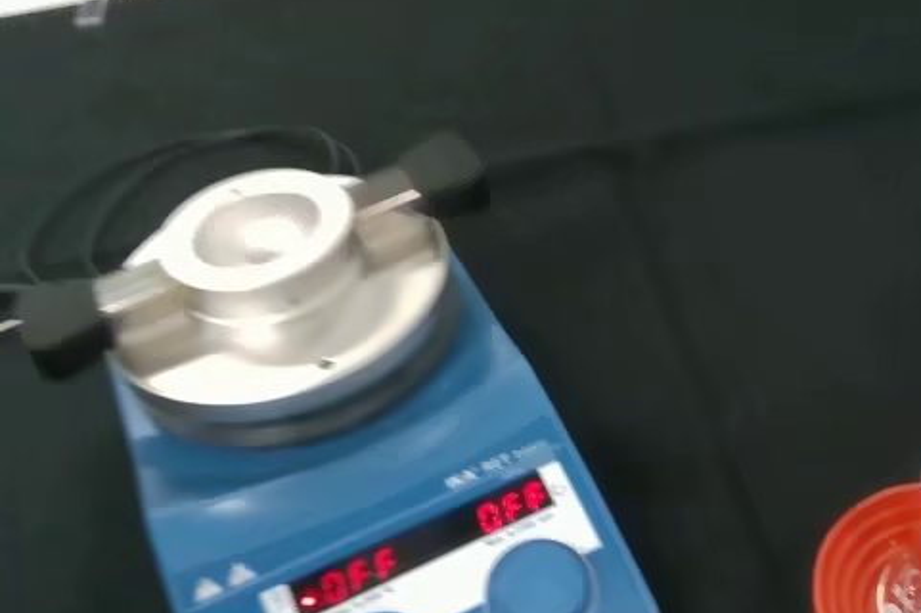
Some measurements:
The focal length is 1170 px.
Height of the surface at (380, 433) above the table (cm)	5.6
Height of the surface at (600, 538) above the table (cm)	3.7
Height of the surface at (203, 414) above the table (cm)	7.7
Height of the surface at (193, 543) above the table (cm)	5.3
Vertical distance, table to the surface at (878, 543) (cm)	4.7
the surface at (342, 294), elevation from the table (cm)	9.4
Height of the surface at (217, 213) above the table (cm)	11.1
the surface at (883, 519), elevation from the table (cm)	4.9
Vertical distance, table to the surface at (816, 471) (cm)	0.0
